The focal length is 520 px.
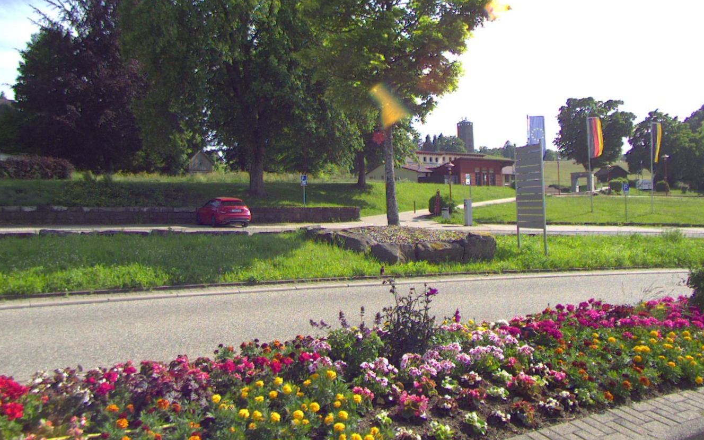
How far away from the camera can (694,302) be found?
578 cm

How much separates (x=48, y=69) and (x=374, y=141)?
128 feet

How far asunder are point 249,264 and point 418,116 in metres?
6.80

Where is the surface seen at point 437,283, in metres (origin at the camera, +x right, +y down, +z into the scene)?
(1.57, 1.12, 9.88)

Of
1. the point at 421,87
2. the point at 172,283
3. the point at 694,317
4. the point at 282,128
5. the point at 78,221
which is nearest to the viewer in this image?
the point at 694,317

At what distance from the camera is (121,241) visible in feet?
34.1

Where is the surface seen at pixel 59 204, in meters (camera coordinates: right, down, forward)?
(-14.87, -0.74, 25.46)

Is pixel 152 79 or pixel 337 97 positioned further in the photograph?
pixel 152 79

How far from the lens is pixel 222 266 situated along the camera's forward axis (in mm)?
9346

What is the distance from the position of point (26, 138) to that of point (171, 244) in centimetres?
5237

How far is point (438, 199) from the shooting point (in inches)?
1420

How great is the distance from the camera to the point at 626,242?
15289 millimetres

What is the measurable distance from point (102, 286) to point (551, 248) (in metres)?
10.4

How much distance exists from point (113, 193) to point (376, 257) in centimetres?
2292

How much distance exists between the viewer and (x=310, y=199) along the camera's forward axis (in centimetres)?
3634

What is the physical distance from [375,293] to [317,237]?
3979 mm

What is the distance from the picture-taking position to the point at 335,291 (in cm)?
870

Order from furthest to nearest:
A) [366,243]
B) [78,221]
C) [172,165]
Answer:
[172,165] > [78,221] > [366,243]

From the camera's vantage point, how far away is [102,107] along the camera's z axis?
165 ft

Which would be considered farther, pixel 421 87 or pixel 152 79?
pixel 152 79

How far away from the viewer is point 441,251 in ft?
38.4

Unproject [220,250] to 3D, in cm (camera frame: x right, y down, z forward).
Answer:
(-264, 58, 1033)

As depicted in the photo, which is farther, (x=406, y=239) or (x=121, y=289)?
(x=406, y=239)
